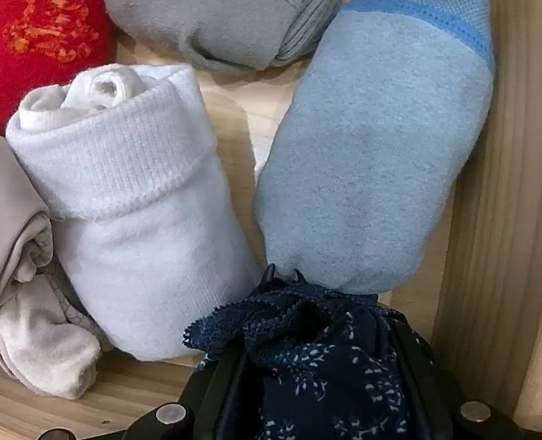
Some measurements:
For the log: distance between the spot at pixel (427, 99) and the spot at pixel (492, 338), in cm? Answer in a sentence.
In the real scene, the spot at pixel (427, 99) and the spot at pixel (492, 338) are separated by 6.5 centimetres, point to point.
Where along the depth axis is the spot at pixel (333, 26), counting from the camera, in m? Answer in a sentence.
Relative to the camera, the spot at pixel (333, 26) sits at a depth of 0.109 metres.
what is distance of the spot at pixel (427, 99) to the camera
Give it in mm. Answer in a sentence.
The spot at pixel (427, 99) sits 96 millimetres from the camera.
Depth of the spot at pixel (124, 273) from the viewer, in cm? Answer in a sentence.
The distance from the camera to the spot at pixel (124, 273) is 10.4 centimetres.
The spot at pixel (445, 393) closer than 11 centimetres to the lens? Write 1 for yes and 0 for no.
1
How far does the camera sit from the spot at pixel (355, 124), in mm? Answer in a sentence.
Looking through the camera, the spot at pixel (355, 124) is about 103 millimetres away.
